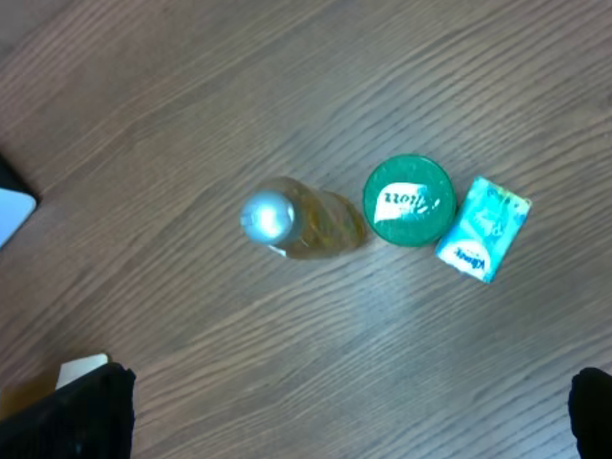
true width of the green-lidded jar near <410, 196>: 6.3 cm
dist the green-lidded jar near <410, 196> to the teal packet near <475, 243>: 8.4 cm
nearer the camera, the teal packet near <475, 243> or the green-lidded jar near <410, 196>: the green-lidded jar
